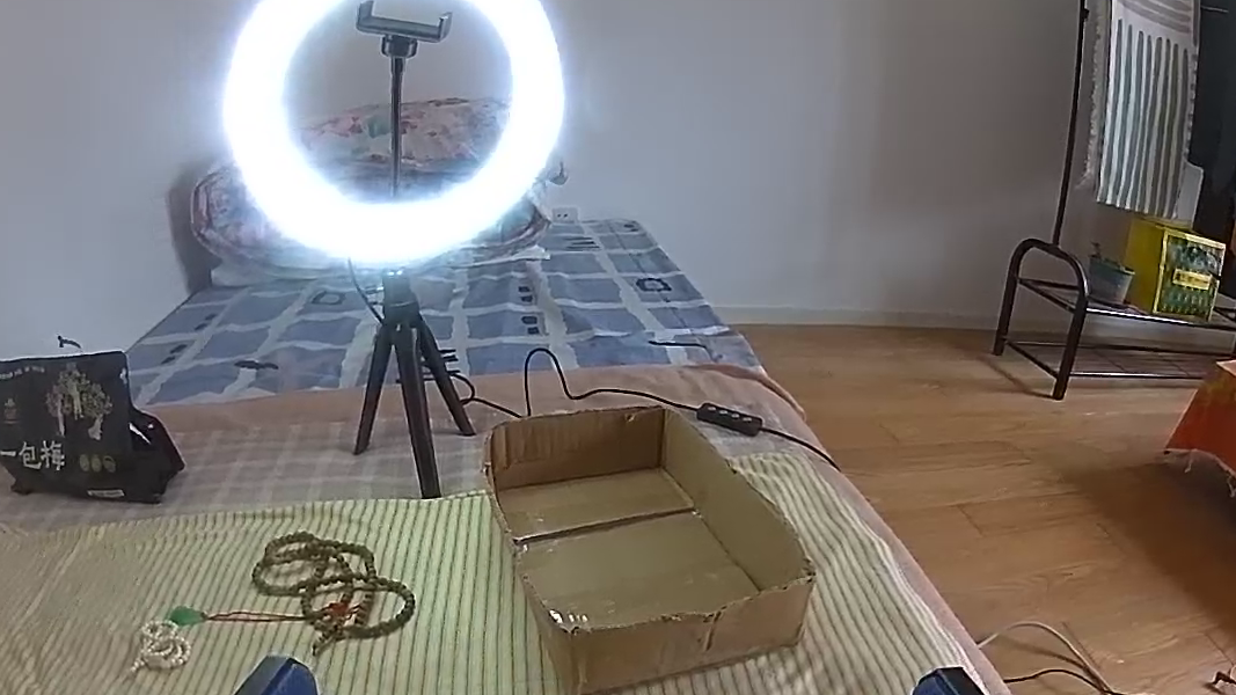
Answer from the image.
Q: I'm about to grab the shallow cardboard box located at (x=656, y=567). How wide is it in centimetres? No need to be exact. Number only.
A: 19
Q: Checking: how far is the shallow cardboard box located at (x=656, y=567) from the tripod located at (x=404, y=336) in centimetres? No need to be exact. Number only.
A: 29
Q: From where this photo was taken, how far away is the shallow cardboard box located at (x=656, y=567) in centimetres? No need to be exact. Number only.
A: 52
